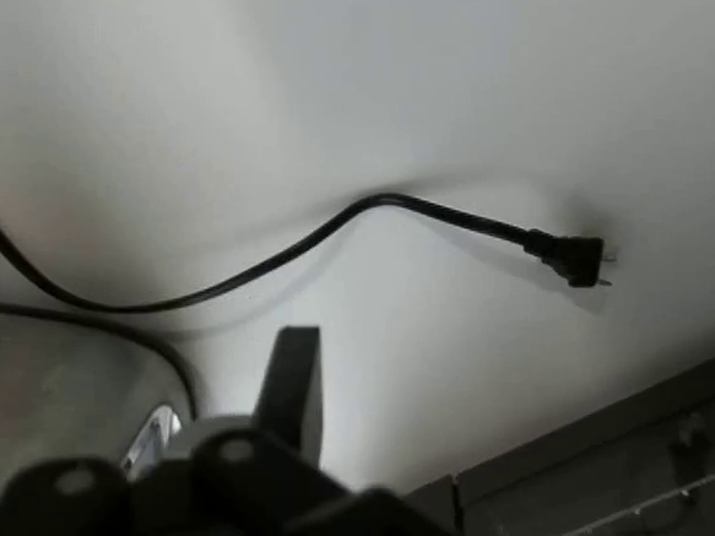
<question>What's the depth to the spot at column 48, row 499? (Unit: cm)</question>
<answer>It's about 10.5 centimeters away.</answer>
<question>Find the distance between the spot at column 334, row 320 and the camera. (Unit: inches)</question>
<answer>18.2 inches or so.</answer>
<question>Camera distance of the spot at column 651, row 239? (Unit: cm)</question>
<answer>The camera is 42.6 centimeters from the spot at column 651, row 239.</answer>
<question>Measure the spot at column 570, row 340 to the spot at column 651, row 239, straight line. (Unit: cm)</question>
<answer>My estimate is 6.6 centimeters.</answer>
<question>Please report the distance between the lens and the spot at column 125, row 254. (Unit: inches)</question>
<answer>18.1 inches from the camera.</answer>
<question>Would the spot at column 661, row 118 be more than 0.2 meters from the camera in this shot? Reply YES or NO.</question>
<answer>YES</answer>
